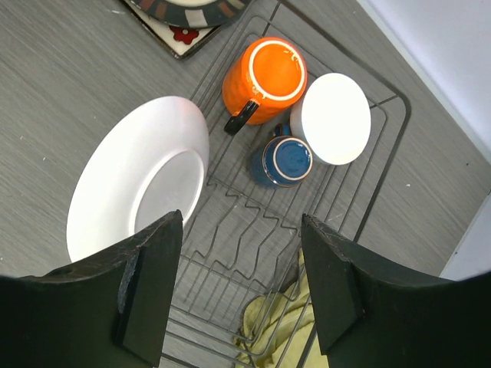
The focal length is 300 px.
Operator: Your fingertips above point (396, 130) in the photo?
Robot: No.
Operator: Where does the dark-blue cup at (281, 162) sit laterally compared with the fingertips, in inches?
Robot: 1.7in to the right or so.
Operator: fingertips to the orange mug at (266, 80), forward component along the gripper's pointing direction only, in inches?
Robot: 8.8in forward.
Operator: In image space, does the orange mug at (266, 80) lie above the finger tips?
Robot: Yes.
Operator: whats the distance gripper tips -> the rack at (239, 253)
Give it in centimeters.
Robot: Around 28.9cm, I'd say.
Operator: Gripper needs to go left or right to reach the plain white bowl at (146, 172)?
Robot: left
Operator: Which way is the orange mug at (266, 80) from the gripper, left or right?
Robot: Right!
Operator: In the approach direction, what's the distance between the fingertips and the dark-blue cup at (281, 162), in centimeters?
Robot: 15.8cm or so.
